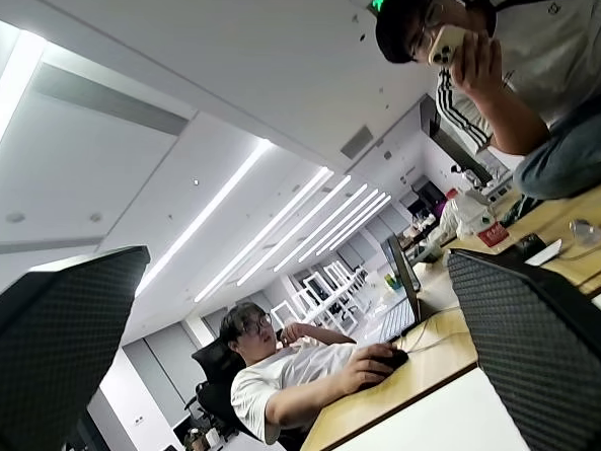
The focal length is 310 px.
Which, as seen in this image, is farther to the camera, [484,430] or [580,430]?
[484,430]

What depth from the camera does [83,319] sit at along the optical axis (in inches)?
2.44

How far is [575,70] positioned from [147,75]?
2012 mm

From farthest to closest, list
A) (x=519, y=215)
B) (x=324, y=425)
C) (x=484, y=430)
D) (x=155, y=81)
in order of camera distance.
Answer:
1. (x=155, y=81)
2. (x=519, y=215)
3. (x=324, y=425)
4. (x=484, y=430)

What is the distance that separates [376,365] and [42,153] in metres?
2.41

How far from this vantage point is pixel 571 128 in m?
0.76

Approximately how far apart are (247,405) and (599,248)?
2.986 feet

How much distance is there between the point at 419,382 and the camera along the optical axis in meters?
0.49

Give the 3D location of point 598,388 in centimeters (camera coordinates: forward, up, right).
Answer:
(3.8, -2.2, 3.9)

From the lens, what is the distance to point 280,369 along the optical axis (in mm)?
1007

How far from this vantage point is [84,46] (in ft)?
5.22

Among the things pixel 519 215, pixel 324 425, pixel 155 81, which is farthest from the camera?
pixel 155 81

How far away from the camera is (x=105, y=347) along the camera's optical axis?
70 mm

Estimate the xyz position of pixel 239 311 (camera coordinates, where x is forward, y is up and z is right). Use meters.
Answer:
(1.172, -0.334, -0.235)

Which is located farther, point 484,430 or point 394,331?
point 394,331

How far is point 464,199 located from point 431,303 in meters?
0.30

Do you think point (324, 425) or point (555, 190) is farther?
point (555, 190)

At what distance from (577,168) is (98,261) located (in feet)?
3.16

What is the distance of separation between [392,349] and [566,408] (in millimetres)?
648

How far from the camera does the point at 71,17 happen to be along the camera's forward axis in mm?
1464

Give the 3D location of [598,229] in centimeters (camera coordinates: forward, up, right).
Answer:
(49.1, -0.7, 48.4)

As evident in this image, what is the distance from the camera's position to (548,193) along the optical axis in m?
0.79

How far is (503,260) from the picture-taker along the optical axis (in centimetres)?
6.3
